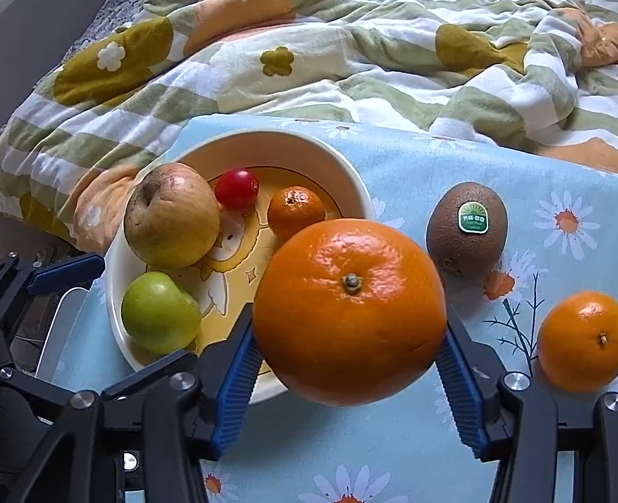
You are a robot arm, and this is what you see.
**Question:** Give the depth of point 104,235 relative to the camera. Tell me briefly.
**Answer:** Around 23.5 in.

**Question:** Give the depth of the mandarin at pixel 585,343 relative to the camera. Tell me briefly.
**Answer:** Around 5.3 in.

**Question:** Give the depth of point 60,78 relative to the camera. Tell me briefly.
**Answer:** Around 25.1 in.

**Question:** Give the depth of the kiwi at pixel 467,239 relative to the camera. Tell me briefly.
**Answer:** Around 7.4 in.

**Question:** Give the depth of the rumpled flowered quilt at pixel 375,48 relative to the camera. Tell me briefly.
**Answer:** Around 22.2 in.

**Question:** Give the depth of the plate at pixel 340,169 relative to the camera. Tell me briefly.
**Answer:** Around 9.1 in.

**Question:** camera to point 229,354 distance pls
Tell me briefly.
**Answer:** Looks like 3.7 in.

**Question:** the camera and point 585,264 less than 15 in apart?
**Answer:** Yes.

